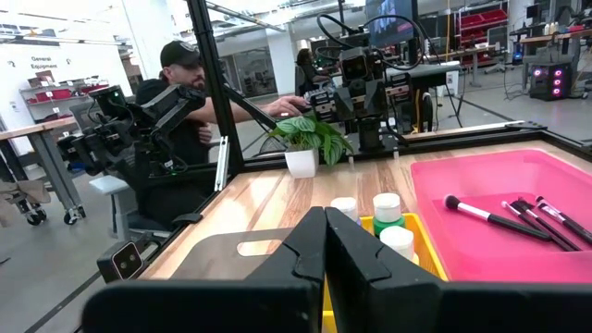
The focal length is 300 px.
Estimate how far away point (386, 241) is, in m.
0.250
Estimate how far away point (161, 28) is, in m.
3.989
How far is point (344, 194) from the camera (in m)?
0.584
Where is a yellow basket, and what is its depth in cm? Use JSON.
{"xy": [428, 250], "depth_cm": 29.9}
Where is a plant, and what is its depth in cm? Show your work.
Position in the image: (309, 134)
Edge pixels: (282, 121), (342, 153)
Span in pixels = √((342 − 282)² + (153 − 121)²) = 68 px
Physical span ≈ 15.2 cm
Depth = focal length × physical span / span in pixels = 300 × 15.2 / 68 = 67.1 cm
